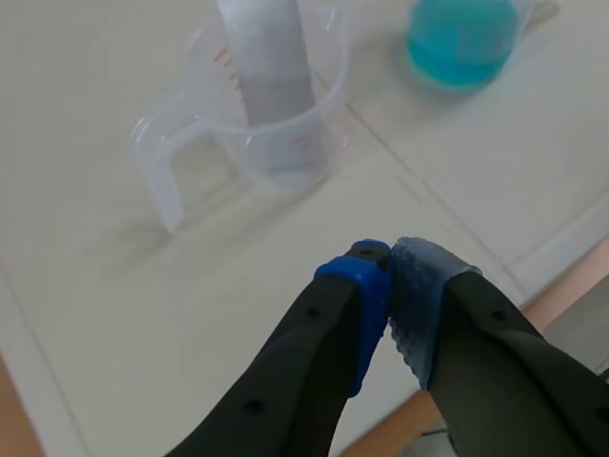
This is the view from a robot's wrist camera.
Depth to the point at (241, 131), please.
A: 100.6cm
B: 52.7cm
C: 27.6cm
C

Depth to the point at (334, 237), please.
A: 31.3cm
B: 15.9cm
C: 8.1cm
A

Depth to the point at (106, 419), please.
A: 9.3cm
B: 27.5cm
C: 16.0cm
B

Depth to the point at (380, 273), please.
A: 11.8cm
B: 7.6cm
A

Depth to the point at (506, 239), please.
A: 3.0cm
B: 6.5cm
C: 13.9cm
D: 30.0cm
D

